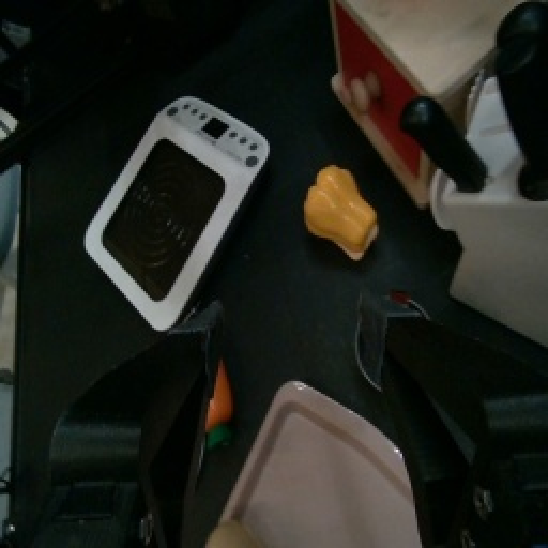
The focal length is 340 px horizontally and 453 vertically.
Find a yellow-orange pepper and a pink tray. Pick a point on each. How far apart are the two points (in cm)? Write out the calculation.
Yellow-orange pepper: pixel (337, 210), depth ≈ 28.0 cm
Pink tray: pixel (322, 461), depth ≈ 26.7 cm
Gap in the image plane ≈ 15.2 cm
Depth gap = 28.0 - 26.7 = 1.3 cm
Total distance = sqrt(gap in the image plane^2 + depth gap^2) = sqrt(15.2^2 + 1.3^2) = 15.3 cm
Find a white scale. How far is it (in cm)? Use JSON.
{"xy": [178, 204], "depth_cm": 34.7}
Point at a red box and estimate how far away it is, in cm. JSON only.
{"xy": [439, 75], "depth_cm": 20.6}
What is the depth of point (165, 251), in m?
0.335
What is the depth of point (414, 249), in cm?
29.3
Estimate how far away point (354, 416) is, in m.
0.260
